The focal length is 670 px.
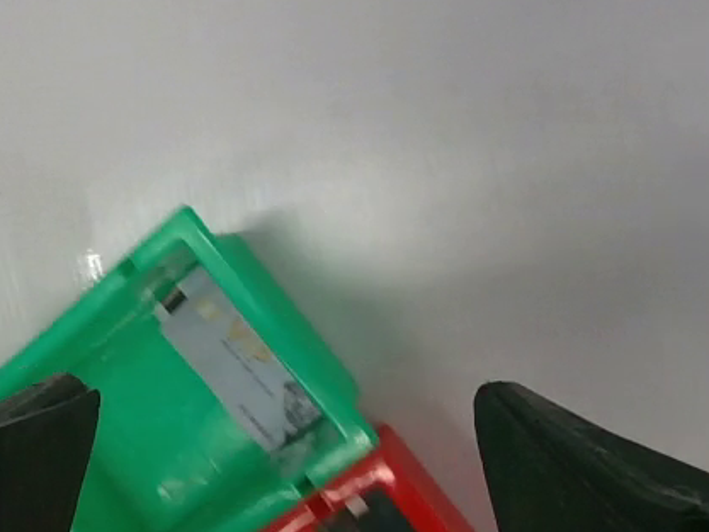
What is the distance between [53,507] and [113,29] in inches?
10.90

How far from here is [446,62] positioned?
0.319 m

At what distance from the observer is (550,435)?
10.9 cm

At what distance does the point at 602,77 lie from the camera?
31.3cm

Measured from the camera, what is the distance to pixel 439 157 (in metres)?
0.321

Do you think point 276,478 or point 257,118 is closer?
point 276,478

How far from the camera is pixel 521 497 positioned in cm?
12.1

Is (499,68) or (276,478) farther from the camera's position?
(499,68)

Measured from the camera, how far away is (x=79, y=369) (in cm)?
32.8

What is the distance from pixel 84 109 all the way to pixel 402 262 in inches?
7.06

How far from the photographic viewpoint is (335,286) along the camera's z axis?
0.329m

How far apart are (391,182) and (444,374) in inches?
3.78

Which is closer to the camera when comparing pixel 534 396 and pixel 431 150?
pixel 534 396

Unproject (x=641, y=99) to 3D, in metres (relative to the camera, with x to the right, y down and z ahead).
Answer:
(0.127, -0.073, 0.312)

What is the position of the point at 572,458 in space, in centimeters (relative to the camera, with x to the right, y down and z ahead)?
(3.2, 2.9, 10.0)

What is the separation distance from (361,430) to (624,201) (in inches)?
6.35

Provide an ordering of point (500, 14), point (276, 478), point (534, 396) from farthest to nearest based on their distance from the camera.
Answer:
point (500, 14)
point (276, 478)
point (534, 396)

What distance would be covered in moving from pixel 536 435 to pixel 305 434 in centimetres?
22.1

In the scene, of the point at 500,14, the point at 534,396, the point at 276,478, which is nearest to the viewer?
the point at 534,396

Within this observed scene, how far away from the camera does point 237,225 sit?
0.332 m

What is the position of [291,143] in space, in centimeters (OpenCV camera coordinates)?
(-3.1, -5.9, 32.7)

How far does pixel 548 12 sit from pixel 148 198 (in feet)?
0.680

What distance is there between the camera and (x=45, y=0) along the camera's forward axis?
334mm
